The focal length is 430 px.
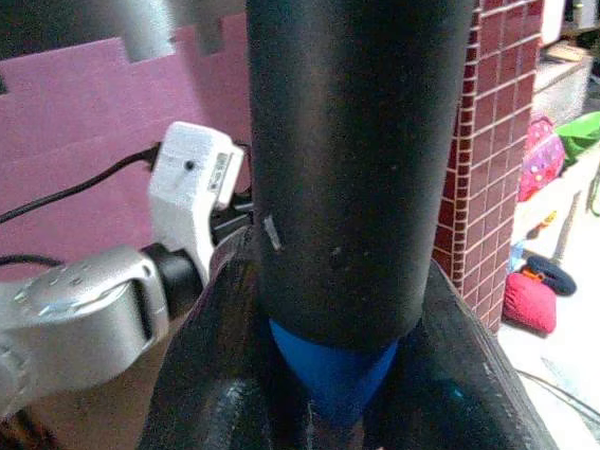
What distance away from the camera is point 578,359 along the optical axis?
104.6cm

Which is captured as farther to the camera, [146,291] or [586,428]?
[586,428]

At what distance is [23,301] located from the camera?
0.662ft

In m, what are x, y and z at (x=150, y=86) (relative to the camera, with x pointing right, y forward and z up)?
(-0.235, 0.672, 0.218)

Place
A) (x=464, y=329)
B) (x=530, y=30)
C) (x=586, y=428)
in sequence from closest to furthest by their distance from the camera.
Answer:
(x=464, y=329)
(x=530, y=30)
(x=586, y=428)

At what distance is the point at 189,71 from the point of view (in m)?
0.699

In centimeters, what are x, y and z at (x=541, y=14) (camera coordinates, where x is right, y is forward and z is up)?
(34.1, 61.2, 29.8)

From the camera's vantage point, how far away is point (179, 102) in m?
0.702

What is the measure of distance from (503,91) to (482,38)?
0.361 feet

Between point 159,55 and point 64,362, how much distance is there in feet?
1.898

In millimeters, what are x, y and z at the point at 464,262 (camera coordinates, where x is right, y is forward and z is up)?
(277, 733, -63)

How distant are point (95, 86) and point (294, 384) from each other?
0.675m

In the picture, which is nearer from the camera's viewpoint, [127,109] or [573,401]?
[127,109]

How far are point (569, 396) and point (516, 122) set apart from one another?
676 mm

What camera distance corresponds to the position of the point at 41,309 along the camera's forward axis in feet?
0.650

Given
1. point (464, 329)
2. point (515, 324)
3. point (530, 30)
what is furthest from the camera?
point (515, 324)

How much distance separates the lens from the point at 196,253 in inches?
9.19

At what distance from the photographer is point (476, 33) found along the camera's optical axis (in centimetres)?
53.4

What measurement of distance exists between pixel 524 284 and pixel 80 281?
3.947 ft

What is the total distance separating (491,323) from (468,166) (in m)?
0.430

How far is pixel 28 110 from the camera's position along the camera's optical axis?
22.78 inches

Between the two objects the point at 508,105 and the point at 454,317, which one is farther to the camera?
the point at 508,105

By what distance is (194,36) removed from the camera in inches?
27.26
